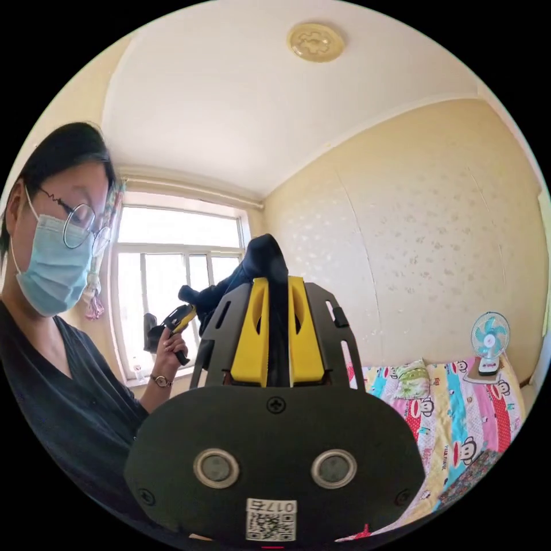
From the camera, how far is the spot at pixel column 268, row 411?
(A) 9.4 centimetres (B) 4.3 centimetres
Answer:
(B) 4.3 centimetres
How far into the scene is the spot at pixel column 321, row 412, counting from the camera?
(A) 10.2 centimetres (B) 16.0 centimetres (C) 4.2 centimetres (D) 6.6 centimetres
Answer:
(C) 4.2 centimetres
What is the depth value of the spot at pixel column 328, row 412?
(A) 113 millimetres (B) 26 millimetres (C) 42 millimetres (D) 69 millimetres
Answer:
(C) 42 millimetres
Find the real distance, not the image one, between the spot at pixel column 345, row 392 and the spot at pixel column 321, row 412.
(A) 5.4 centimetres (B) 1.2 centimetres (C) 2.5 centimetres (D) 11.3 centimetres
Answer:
(B) 1.2 centimetres
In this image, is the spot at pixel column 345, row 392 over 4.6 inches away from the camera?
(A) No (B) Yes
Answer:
(A) No
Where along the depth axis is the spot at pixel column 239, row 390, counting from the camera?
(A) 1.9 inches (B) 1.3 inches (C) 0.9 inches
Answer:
(A) 1.9 inches
